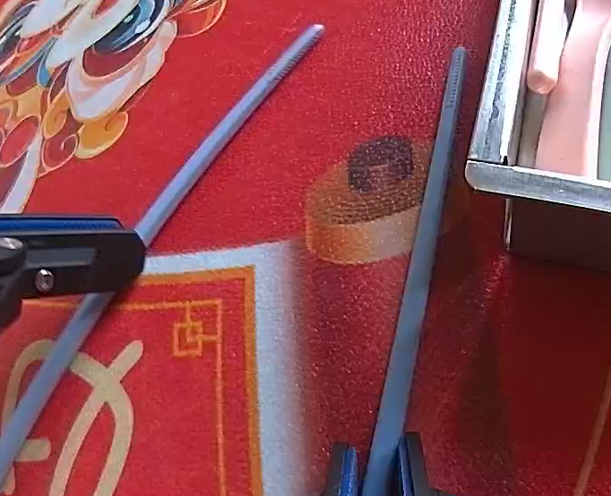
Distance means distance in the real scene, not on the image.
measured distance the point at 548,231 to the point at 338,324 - 5.7 cm
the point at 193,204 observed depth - 17.4 cm
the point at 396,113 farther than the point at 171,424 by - 2.5 cm
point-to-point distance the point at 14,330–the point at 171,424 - 7.9 cm
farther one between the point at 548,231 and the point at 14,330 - the point at 14,330
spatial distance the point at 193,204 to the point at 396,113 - 6.9 cm
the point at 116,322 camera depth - 16.3 cm
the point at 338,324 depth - 14.1 cm
